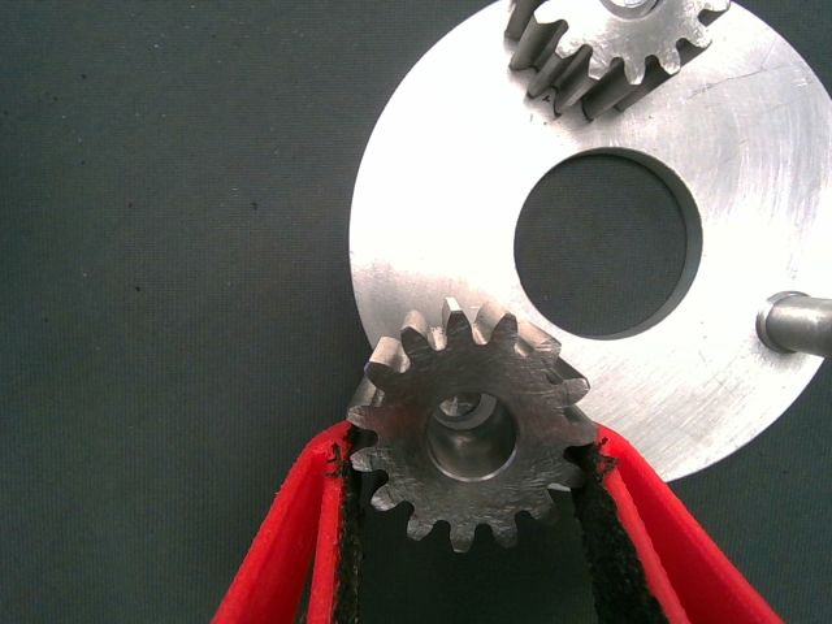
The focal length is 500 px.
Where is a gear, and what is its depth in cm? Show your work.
Position in the image: (475, 421)
Opposite edges: (416, 538), (525, 322)
Apparent span = √((525 − 416)² + (538 − 322)²) = 242 px
Physical span ≈ 4.2 cm
Depth = focal length × physical span / apparent span = 500 × 4.2 / 242 = 8.7 cm
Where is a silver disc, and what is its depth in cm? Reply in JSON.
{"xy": [735, 133], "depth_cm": 12.8}
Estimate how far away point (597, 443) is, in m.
0.08
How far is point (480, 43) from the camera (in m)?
0.12
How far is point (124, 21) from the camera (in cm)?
12.9
